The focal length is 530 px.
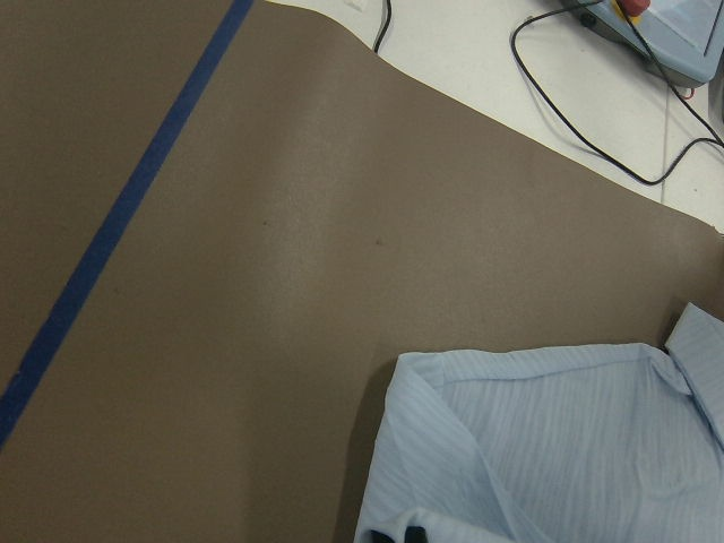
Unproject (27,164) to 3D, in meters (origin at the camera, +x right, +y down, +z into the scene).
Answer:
(-0.150, -0.049, 0.234)

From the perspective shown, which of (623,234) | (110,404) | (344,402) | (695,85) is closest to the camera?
(110,404)

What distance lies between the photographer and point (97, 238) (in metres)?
0.23

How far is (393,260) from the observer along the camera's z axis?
28.0 cm

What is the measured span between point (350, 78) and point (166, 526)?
249 mm

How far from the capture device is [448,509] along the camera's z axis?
228mm

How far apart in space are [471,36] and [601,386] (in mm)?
365

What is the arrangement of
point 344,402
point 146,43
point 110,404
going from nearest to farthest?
point 110,404 < point 344,402 < point 146,43

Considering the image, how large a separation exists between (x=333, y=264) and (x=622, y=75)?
0.47 meters

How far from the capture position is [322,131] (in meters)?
0.29

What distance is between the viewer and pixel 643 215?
13.97 inches

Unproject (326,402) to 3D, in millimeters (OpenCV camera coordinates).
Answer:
(-17, 59, 244)

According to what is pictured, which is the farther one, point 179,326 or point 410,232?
point 410,232

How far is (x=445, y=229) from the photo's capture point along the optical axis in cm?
29.9

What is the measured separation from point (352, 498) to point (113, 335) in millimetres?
125

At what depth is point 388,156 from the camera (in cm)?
30.2

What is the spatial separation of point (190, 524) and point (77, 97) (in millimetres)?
201

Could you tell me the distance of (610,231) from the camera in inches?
13.39

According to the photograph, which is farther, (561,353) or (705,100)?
(705,100)

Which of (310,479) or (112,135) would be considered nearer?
(310,479)

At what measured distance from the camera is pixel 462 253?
297 millimetres

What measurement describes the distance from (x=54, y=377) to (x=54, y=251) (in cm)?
5.4

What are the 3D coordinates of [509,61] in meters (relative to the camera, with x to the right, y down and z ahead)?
(0.145, -0.210, 0.518)
